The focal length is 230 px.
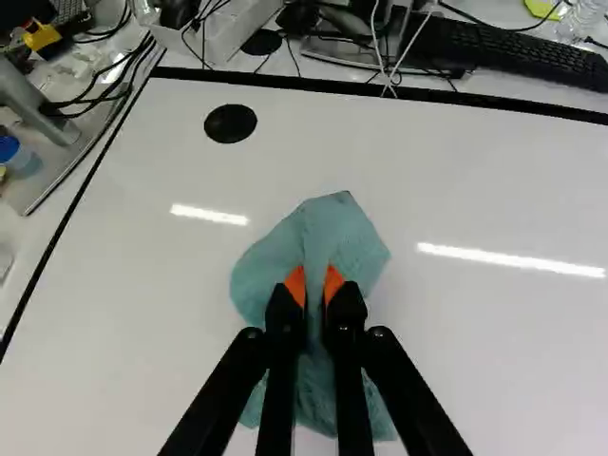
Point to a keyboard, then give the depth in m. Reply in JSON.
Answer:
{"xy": [514, 52], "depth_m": 0.405}

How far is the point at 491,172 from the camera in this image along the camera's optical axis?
0.347m

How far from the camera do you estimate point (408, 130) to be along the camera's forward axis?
0.378 metres

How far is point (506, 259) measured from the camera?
0.293 metres

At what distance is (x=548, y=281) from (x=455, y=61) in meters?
0.409

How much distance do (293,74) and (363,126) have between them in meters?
0.176

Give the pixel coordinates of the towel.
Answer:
[332,228]

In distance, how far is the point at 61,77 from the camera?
1.585ft

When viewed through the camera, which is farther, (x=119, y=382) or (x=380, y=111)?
(x=380, y=111)

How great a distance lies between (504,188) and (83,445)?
594 millimetres

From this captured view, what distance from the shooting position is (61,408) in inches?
8.54

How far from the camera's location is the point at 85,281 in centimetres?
27.4

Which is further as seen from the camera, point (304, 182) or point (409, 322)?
point (304, 182)

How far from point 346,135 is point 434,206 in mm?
178

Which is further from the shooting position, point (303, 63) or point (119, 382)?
point (303, 63)

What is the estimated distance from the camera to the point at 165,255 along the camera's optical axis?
29.0cm

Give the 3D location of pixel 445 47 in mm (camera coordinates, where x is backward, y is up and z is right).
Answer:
(-407, 347, 244)

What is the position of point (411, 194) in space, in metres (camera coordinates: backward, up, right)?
(-0.331, 0.062, 0.146)

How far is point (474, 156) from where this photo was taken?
1.174 feet
